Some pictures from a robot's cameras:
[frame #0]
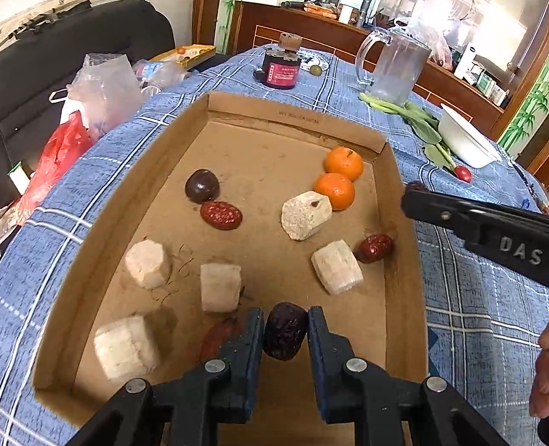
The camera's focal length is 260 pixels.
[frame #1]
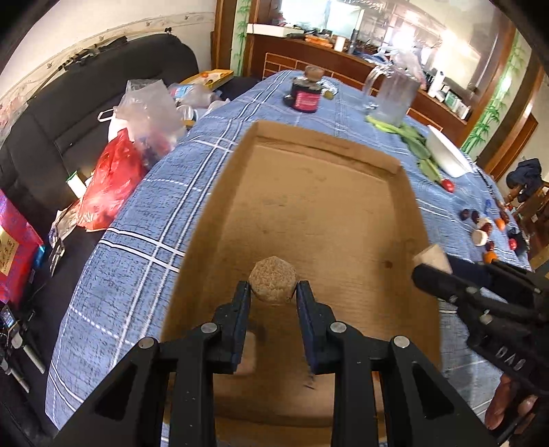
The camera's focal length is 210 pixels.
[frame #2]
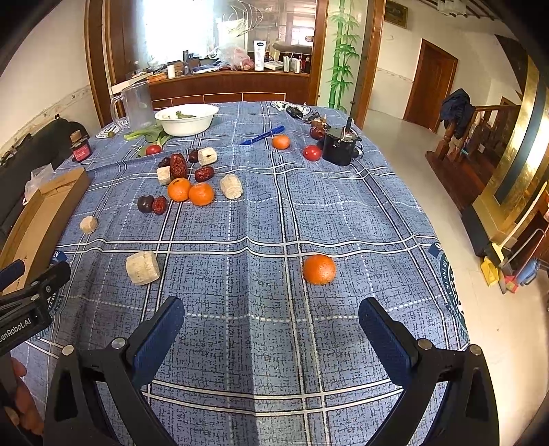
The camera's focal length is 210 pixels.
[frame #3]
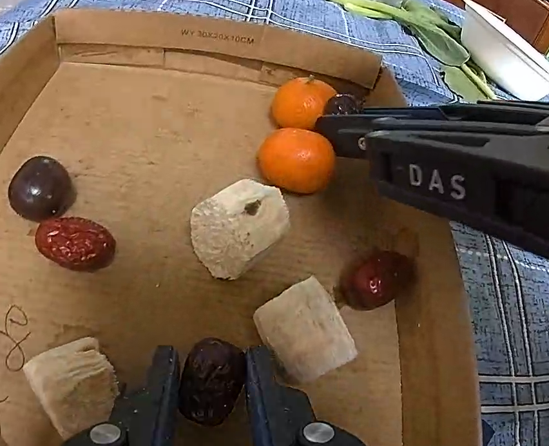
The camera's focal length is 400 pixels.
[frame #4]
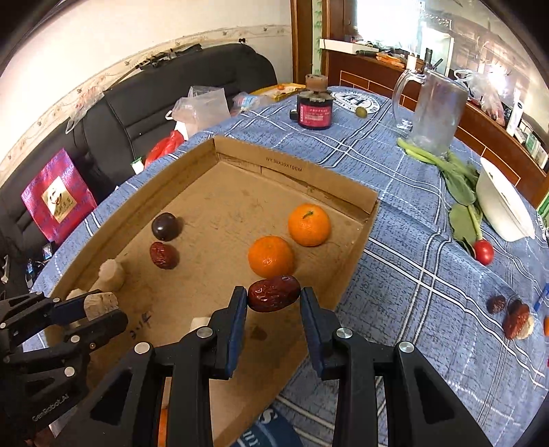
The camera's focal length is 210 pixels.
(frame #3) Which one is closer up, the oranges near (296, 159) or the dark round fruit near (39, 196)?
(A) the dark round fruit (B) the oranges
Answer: A
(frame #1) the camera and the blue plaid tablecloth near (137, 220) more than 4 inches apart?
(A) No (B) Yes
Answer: B
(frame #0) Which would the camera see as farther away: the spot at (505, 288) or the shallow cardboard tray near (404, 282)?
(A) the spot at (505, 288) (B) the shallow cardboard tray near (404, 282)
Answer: A
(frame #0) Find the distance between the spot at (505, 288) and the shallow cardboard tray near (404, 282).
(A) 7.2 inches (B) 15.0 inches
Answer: A
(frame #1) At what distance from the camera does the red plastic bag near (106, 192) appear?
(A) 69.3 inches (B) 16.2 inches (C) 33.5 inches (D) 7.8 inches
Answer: B
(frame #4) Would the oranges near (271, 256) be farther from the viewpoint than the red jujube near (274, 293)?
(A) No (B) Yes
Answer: B
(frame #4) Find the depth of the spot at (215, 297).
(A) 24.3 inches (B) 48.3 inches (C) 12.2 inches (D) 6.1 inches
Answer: D
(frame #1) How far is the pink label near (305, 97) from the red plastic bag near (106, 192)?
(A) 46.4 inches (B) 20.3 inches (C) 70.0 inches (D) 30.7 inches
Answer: B
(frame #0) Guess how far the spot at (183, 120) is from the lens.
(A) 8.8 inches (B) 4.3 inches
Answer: A
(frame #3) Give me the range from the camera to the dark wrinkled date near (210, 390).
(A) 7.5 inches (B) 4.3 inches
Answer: B
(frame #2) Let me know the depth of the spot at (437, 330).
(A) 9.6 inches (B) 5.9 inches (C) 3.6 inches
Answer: B
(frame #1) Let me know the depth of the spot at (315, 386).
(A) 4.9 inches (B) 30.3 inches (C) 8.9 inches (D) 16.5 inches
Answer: A
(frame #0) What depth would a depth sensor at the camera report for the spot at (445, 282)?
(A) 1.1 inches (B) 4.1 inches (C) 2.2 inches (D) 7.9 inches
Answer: D
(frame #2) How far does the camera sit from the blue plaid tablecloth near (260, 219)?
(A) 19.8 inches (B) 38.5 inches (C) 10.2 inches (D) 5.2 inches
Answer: C
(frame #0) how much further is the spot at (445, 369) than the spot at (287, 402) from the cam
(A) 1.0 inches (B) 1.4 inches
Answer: A
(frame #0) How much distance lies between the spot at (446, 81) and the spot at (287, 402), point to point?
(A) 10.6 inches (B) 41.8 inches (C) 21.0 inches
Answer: B
